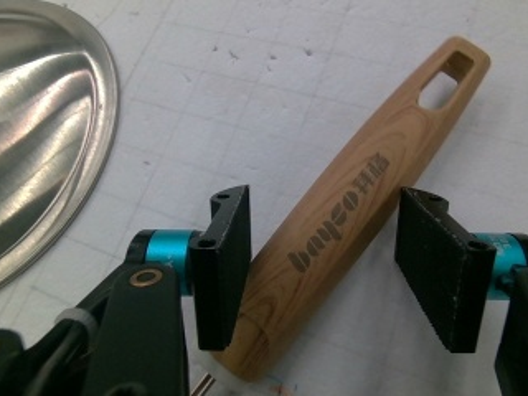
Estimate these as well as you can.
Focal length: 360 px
[INFO] the wooden handle at <327, 230> span (centimeters): 12.3
